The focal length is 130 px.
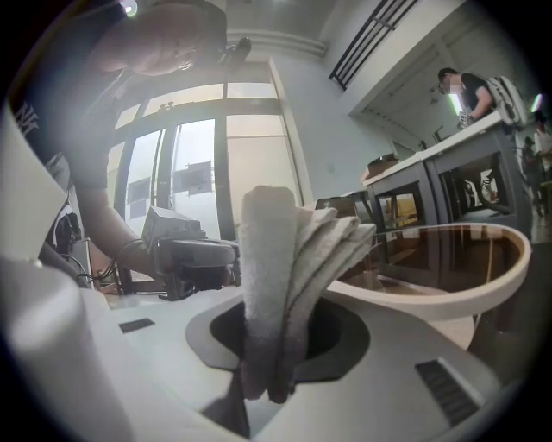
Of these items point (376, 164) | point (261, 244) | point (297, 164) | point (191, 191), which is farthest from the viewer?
point (297, 164)

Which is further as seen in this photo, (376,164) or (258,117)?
(258,117)

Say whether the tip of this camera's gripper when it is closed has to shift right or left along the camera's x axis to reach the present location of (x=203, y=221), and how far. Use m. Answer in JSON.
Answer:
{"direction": "left", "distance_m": 0.876}

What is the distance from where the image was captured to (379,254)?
697 mm

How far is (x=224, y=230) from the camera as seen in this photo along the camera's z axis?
4.775 ft

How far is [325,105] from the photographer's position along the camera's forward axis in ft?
5.633

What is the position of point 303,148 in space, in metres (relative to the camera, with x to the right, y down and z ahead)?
(0.313, -0.881, 1.503)

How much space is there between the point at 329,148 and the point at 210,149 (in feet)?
5.301

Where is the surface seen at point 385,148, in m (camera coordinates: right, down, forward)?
(2.091, -1.396, 1.937)

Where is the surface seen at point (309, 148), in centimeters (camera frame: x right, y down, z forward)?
(39.7, -91.1, 152.5)

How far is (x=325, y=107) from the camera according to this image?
1708 mm

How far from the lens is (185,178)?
140.5 centimetres

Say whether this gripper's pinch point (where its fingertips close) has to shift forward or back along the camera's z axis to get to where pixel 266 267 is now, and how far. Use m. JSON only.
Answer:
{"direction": "back", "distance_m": 0.038}

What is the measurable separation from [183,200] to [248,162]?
0.968 m

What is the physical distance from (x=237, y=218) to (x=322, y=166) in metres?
1.232

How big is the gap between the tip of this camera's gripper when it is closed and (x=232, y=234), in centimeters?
146.5

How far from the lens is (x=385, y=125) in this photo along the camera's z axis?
2104 mm

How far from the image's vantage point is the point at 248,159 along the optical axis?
1.656 metres

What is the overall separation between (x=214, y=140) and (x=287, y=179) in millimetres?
1173

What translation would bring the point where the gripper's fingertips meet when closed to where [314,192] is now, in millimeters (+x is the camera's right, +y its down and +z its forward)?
(430, -372, 1369)

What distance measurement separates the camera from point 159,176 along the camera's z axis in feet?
4.303

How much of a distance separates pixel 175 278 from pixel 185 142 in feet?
6.852

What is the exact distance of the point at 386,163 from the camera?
1.838 ft

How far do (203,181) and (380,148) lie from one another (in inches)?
117.80

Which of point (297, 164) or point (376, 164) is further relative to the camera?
point (297, 164)

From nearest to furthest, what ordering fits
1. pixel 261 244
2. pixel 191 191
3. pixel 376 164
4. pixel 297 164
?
pixel 261 244 < pixel 376 164 < pixel 191 191 < pixel 297 164

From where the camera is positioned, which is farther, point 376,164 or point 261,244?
point 376,164
